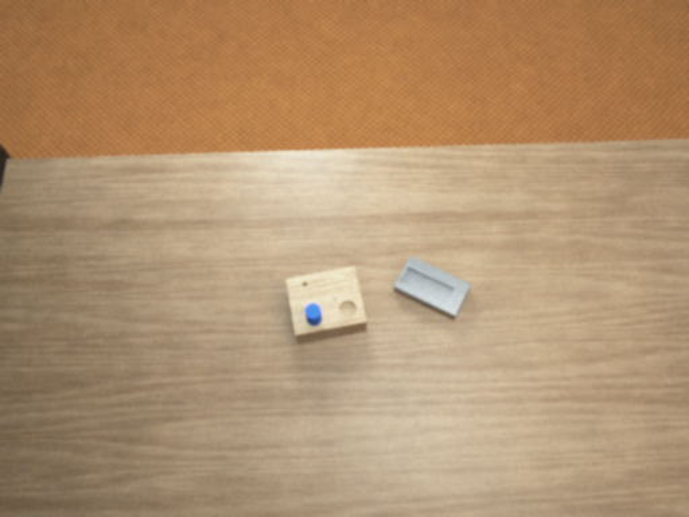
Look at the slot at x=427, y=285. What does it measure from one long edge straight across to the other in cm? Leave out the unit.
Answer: 2.9
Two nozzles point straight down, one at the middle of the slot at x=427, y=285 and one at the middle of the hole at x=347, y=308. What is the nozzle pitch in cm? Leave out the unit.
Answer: 12.7
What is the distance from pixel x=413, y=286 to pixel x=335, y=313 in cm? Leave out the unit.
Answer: 13.3
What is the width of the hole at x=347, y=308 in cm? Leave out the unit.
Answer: 2.6
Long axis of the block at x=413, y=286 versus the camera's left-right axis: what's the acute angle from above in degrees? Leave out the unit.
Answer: 28
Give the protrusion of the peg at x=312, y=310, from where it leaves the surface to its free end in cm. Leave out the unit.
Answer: 3.3
